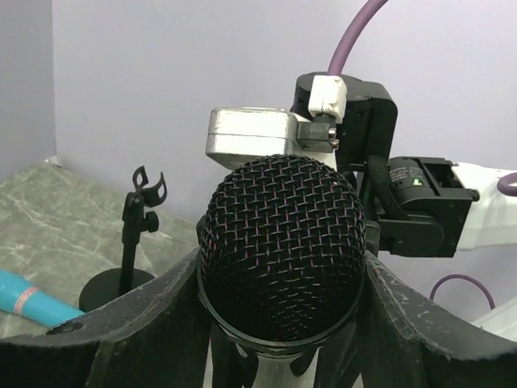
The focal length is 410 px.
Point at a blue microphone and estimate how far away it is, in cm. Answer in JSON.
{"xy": [13, 296], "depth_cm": 50.3}
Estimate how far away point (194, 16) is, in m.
0.629
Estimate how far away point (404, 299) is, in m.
0.095
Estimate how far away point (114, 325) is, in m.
0.077
